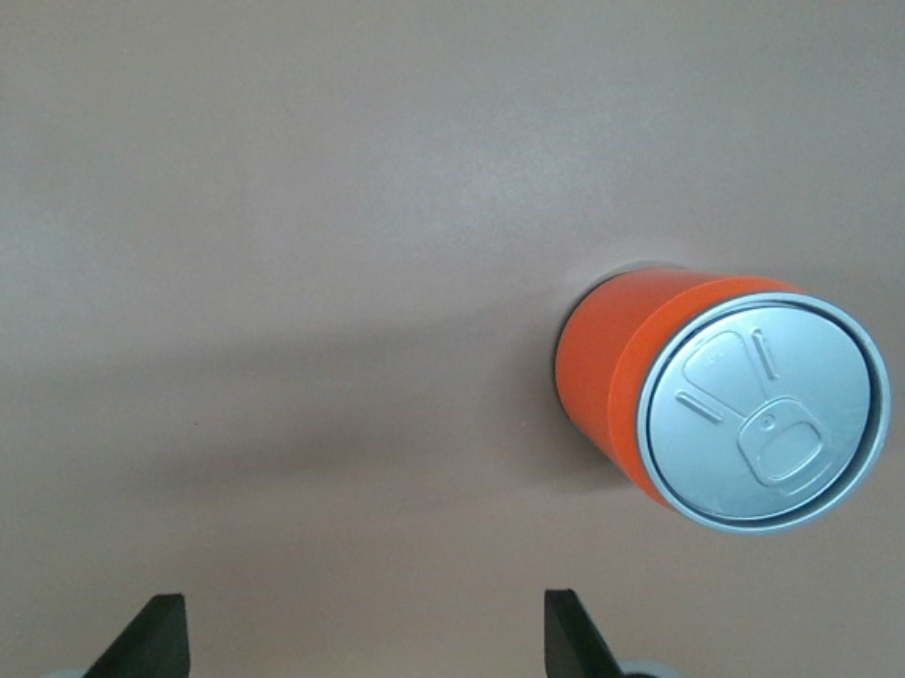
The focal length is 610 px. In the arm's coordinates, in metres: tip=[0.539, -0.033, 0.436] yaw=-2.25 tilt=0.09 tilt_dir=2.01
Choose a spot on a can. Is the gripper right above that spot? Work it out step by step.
Can: at (736, 393)
Where the gripper would land: (409, 352)
Gap right in the image ≈ 0.217 m
Gap up in the image ≈ 0.003 m
Image right, in the arm's axes = (cos(yaw), sin(yaw)) = (cos(-2.25), sin(-2.25)) = (-0.628, -0.778)
Image up, in the arm's axes = (-sin(yaw), cos(yaw)) = (0.778, -0.628)
Move = gap right × image right + gap up × image up = 0.217 × (-0.628, -0.778) + 0.003 × (0.778, -0.628) = (-0.134, -0.171) m
New position = tip + move = (0.539, -0.033) + (-0.134, -0.171) = (0.405, -0.204) m
Length of the move = √((-0.134)² + (-0.171)²) = 0.217 m
Lined up (within 0.02 m)? 0.217 ≥ 0.02, so no
